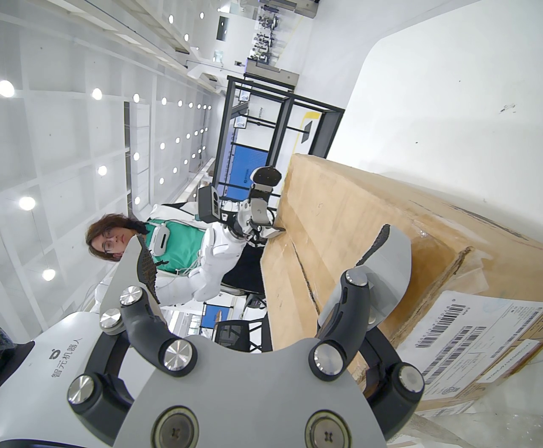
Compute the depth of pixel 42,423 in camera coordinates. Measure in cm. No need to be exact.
28
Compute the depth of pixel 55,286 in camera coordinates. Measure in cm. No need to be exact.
402
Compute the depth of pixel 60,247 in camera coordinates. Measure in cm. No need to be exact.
404
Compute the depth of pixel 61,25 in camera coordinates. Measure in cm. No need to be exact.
291
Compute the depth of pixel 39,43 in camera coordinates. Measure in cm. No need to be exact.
275
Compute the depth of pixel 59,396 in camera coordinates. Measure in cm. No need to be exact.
31
